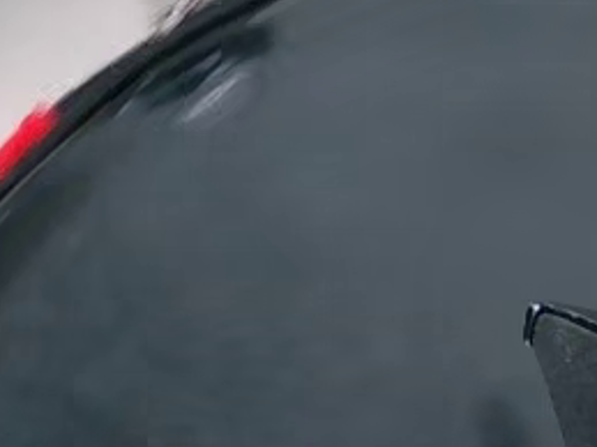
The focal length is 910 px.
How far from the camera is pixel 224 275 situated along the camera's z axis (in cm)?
14.9

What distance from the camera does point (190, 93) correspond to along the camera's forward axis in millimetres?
159

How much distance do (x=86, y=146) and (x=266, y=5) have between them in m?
0.04

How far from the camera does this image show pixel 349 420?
0.447 feet

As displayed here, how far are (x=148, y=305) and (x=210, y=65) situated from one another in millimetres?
45

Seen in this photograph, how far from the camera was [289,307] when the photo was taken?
14.5 cm

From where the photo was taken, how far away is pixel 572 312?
0.10 metres

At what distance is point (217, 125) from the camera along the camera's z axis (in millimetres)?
157

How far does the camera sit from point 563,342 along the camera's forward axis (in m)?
0.10

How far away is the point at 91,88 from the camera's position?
0.529 ft

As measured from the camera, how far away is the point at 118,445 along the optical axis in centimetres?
13.0

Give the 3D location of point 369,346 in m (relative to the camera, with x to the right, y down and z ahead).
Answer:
(0.011, 0.019, 0.142)

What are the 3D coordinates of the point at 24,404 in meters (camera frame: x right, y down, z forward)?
(-0.040, 0.026, 0.127)

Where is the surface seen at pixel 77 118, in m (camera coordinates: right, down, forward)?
(-0.040, -0.019, 0.161)
